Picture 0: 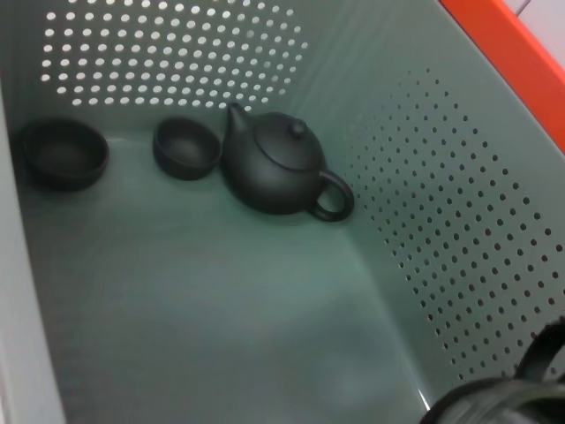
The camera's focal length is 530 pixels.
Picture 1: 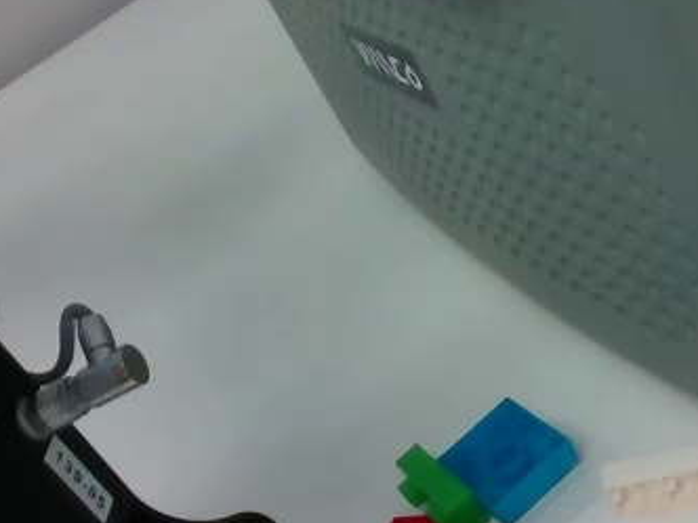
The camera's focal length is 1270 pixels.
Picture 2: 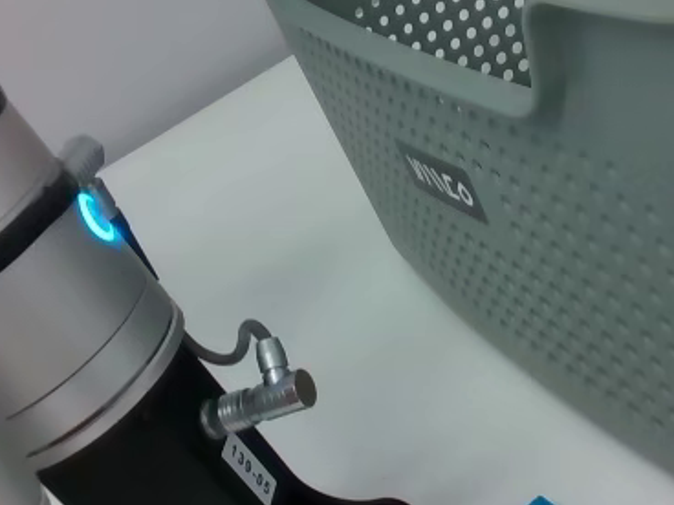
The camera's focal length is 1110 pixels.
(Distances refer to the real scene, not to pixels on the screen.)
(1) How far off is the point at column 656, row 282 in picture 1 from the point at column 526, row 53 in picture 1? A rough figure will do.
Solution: 73 mm.
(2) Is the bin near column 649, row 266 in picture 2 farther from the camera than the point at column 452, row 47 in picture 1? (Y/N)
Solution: N.
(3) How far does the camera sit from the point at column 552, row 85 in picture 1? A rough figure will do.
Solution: 302 mm.
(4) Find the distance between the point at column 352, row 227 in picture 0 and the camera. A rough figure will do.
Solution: 405 mm.
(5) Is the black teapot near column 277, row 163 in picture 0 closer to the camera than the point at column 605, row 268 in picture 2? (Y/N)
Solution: N.
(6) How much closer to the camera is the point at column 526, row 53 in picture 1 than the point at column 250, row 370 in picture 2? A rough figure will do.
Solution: 214 mm.
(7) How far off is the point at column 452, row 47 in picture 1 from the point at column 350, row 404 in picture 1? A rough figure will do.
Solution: 155 mm.
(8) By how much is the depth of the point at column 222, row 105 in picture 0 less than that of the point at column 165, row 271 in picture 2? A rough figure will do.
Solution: 249 mm.
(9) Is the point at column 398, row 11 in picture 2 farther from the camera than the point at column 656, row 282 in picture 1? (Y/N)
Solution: Y.
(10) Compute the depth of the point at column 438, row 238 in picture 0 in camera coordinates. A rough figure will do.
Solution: 342 mm.
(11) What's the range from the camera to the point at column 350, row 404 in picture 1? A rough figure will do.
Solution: 445 mm.
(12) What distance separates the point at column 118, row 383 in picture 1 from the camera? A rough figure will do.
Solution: 278 mm.
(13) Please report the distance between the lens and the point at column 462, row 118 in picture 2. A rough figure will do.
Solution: 321 mm.
